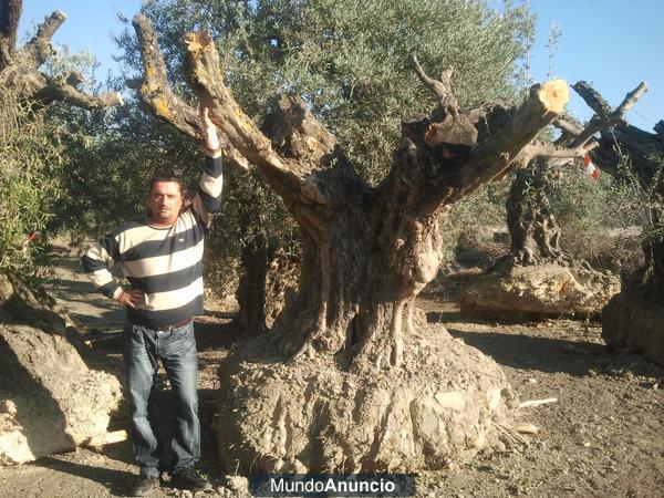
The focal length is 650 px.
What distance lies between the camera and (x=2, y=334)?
18.3 feet

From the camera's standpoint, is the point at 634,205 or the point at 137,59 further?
the point at 137,59

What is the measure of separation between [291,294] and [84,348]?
2.12 meters

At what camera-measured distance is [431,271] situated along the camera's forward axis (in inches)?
194

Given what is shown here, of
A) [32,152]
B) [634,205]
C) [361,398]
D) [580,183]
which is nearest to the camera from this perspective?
[361,398]

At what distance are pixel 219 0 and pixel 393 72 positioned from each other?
222cm

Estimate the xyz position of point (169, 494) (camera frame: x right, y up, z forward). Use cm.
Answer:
(-113, -170, 451)

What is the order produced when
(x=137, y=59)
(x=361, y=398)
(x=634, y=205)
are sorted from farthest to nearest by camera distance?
(x=137, y=59)
(x=634, y=205)
(x=361, y=398)

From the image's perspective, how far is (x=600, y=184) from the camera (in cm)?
1236

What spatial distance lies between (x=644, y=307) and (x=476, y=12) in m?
4.11

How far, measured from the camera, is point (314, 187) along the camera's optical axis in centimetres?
503

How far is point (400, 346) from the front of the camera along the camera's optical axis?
505 cm

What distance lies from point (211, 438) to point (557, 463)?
111 inches

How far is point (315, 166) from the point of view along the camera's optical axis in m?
5.18

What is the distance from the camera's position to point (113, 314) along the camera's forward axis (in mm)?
12797

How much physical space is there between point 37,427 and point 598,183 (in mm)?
10628

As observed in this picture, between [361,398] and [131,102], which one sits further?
[131,102]

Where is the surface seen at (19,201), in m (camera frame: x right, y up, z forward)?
(-2.43, 0.37, 5.06)

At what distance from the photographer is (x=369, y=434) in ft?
15.0

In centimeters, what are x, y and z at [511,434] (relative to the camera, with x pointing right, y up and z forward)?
(150, -154, 541)

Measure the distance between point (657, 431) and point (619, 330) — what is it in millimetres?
2457

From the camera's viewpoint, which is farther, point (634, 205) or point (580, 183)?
point (580, 183)

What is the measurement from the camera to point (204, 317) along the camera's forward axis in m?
11.6
